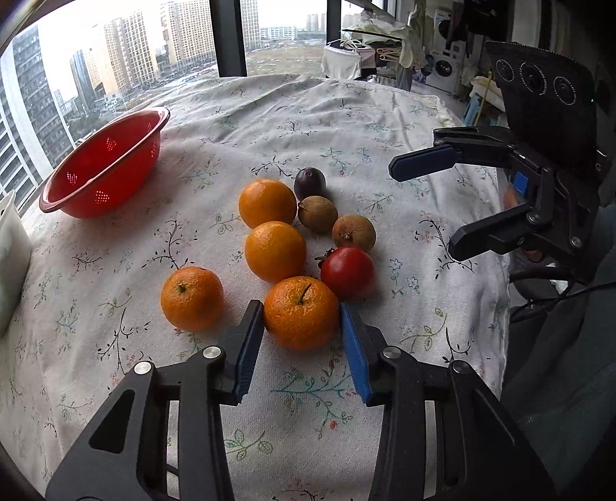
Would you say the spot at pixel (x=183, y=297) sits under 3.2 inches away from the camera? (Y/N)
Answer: N
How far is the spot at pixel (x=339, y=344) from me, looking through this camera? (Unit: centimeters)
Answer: Roughly 12.6 centimeters from the viewpoint.
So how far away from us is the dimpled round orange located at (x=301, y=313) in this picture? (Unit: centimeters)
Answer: I'd say 10.8 centimeters.
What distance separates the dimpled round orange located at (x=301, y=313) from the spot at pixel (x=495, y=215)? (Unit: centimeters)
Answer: Best guess: 10.7 centimeters.
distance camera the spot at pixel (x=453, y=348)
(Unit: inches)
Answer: Approximately 4.3 inches.
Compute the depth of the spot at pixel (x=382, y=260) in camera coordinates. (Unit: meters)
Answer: Around 0.159 meters.
